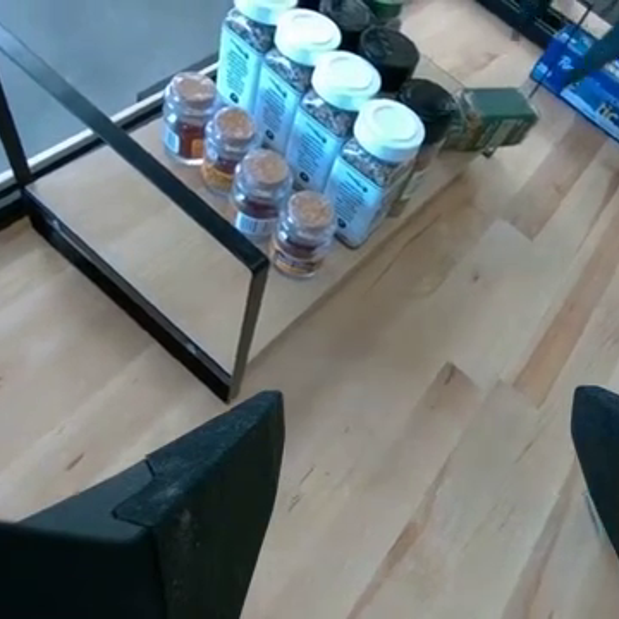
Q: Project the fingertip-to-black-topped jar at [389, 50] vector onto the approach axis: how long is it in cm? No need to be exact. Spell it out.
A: Thirty-four centimetres.
